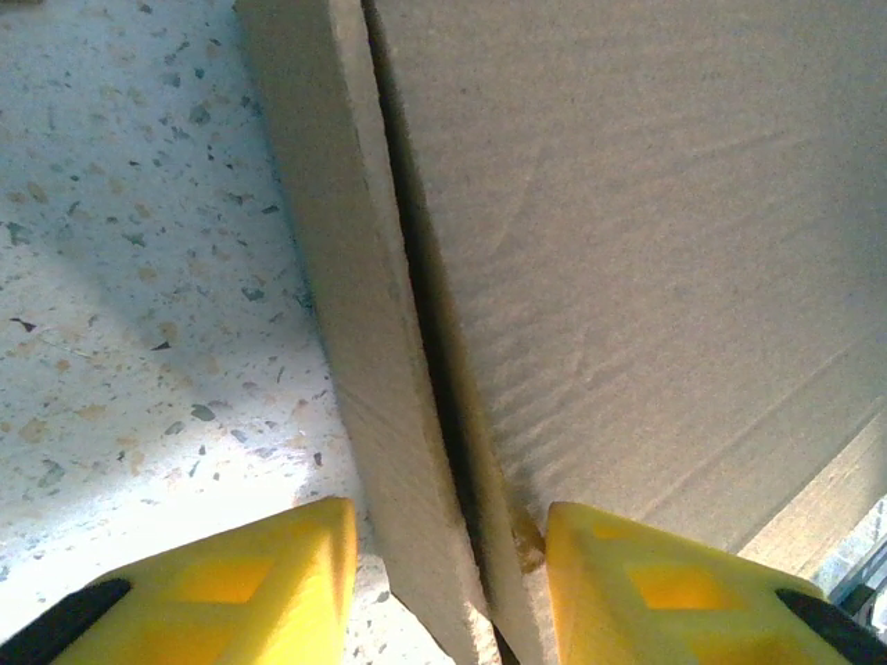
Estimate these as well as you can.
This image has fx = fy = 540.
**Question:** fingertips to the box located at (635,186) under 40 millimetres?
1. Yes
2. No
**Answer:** 2. No

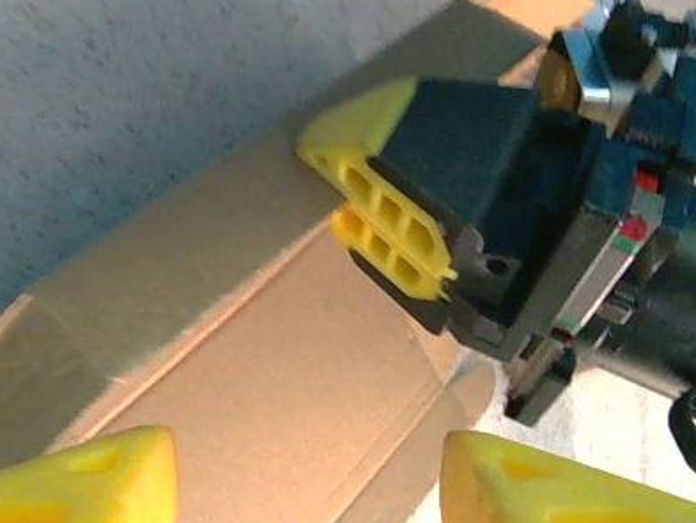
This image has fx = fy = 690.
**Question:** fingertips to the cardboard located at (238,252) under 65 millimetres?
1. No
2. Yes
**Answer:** 1. No

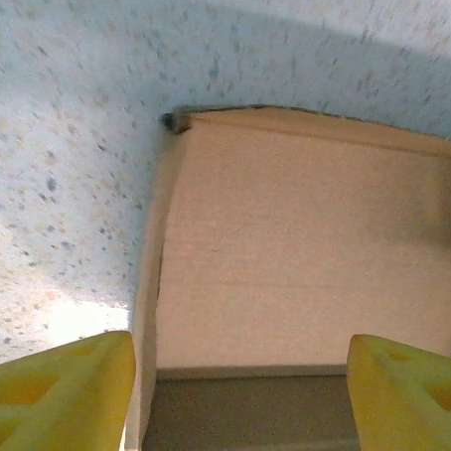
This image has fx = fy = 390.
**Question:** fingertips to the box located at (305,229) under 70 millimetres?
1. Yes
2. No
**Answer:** 2. No

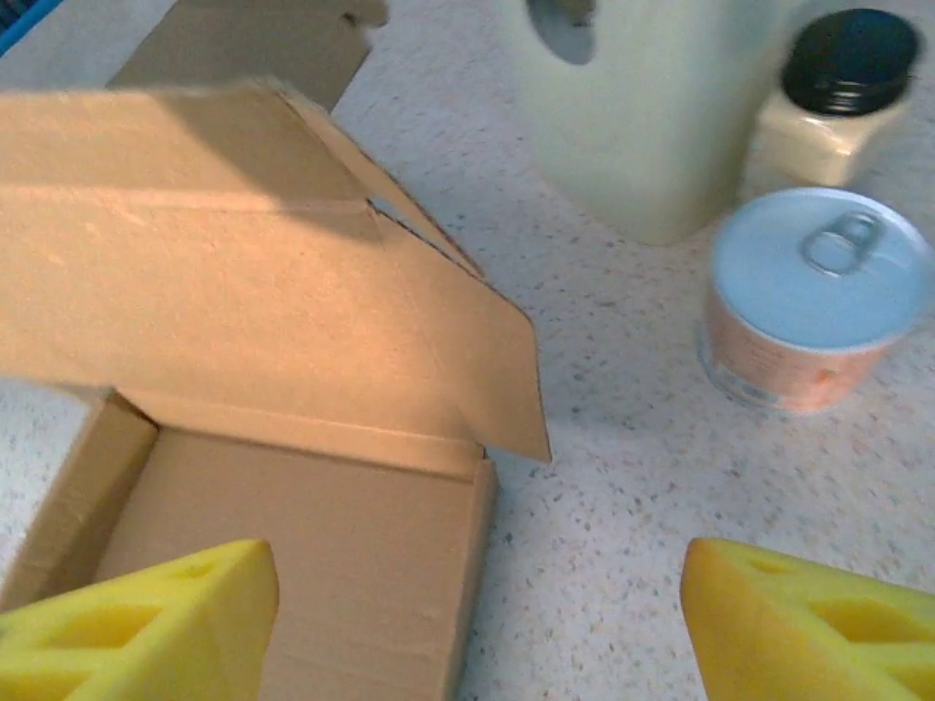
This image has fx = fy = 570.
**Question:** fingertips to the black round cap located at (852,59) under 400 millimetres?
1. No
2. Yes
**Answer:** 2. Yes

